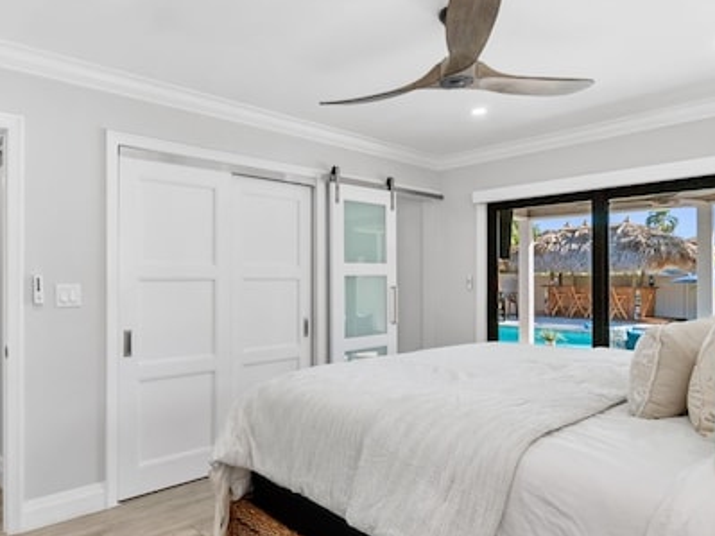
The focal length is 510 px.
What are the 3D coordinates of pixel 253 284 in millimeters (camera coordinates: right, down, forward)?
(-770, 118, 3604)

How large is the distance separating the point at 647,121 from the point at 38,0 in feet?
12.7

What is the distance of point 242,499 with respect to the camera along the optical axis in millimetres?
2005

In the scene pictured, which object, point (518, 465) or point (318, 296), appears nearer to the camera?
point (518, 465)

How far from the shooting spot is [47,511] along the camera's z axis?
2525 millimetres

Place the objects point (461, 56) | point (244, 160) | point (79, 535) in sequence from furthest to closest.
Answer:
point (244, 160), point (79, 535), point (461, 56)

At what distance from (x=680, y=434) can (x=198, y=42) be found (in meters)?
2.52

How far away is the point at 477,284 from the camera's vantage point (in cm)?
487

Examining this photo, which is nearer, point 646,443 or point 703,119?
point 646,443

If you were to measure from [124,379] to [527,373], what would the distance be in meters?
2.21

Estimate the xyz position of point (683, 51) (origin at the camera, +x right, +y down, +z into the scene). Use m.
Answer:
(1.67, -1.12, 2.86)

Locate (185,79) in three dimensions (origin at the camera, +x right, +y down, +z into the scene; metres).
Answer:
(-1.05, -1.14, 2.97)

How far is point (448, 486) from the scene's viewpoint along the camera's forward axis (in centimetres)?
134

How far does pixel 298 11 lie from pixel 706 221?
325 cm

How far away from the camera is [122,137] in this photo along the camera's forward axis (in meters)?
2.88

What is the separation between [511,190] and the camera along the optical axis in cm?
459

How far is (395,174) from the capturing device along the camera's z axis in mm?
4713

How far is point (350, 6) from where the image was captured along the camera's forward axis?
2244 mm

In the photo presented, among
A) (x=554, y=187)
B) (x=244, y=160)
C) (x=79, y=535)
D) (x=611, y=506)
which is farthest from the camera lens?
(x=554, y=187)

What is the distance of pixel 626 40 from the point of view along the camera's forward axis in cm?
270

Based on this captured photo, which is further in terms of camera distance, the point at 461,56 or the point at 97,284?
the point at 97,284

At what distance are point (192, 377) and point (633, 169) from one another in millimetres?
3482

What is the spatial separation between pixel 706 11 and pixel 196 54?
2399mm
